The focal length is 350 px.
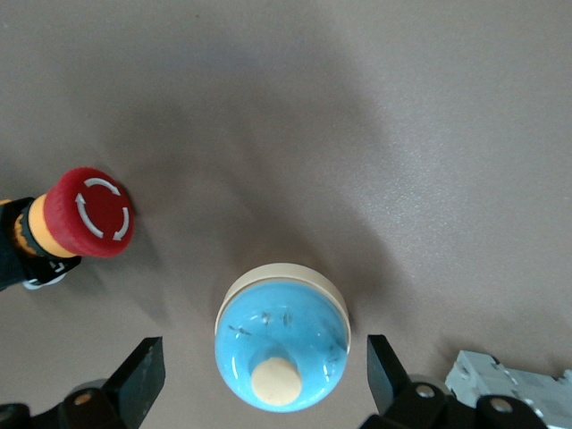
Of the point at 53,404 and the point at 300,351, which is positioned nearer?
the point at 300,351

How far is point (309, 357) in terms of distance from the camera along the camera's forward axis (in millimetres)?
135

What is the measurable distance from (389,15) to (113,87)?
11.7 cm

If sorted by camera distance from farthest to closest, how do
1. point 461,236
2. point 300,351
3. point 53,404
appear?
point 53,404, point 461,236, point 300,351

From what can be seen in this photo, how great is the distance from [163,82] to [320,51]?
0.07 meters

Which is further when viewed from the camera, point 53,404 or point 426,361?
point 53,404

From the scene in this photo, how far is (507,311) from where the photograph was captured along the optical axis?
0.16 metres

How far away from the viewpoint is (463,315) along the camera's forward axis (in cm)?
16.4

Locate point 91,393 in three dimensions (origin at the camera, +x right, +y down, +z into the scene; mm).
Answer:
(-60, 55, 105)

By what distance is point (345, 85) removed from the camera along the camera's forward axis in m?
0.14

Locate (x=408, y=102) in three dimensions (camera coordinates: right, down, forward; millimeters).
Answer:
(50, -47, 142)

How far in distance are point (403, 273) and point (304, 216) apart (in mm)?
54

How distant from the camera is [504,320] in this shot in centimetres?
16.4

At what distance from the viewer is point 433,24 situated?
0.13 meters

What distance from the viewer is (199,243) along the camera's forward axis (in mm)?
163

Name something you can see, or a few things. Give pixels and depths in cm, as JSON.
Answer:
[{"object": "grey-white block", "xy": [509, 385], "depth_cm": 14.9}]

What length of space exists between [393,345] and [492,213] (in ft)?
0.26

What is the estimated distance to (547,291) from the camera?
15.9 centimetres
